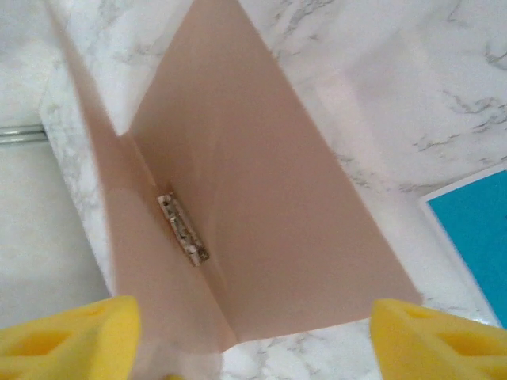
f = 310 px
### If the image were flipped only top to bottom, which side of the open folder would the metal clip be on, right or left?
left

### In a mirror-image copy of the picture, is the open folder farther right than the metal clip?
no

